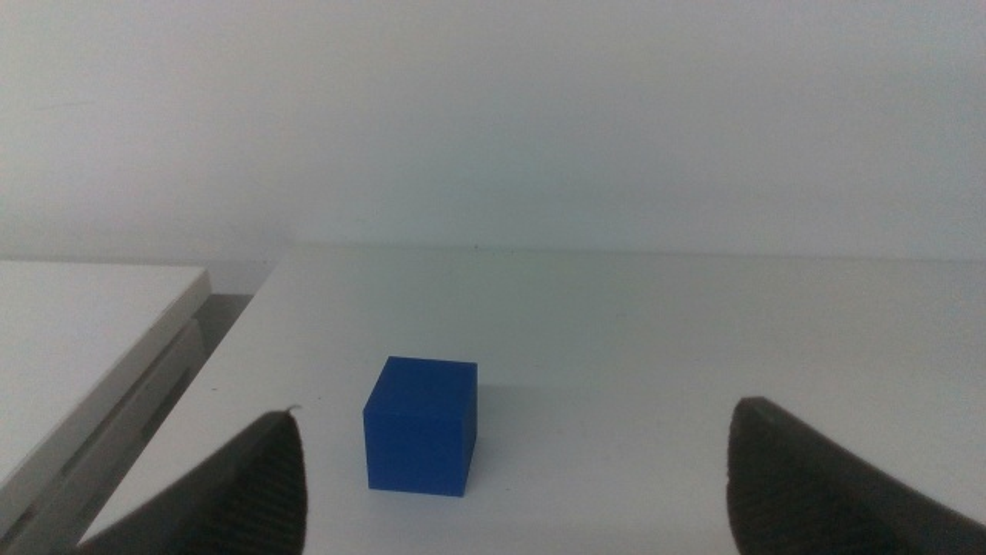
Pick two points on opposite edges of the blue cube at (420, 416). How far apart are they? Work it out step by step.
Real size: about 6.9 cm
Edges: (415, 492), (424, 359)
Size in the image = sqrt((424 - 415)^2 + (492 - 359)^2) = 133 px
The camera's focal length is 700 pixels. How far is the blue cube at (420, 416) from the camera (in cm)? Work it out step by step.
Depth = focal length * real size / size in the image = 700 * 6.9 / 133 = 36.3 cm
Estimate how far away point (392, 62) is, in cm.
57.7
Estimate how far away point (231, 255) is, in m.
0.663
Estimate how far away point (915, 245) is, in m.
0.628
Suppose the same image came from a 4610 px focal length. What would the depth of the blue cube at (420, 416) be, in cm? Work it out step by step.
Depth = focal length * real size / size in the image = 4610 * 6.9 / 133 = 239.2 cm
